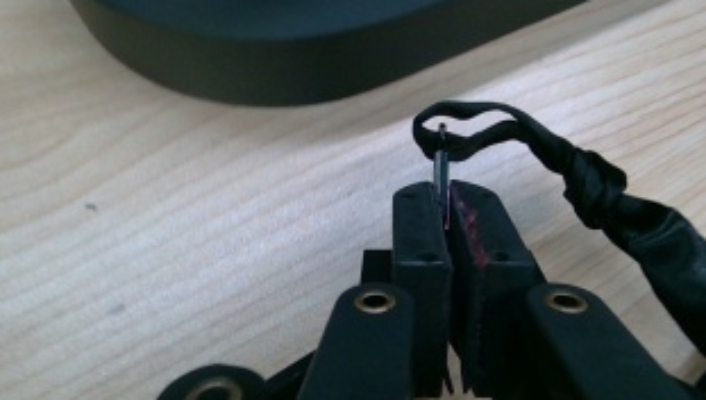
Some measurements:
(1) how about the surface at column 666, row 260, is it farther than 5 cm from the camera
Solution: yes
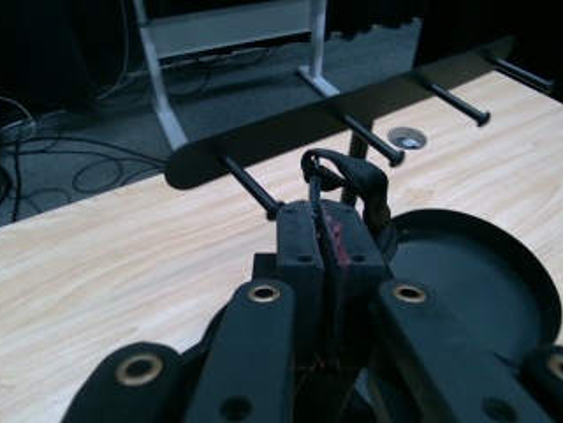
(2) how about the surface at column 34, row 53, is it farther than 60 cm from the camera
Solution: yes
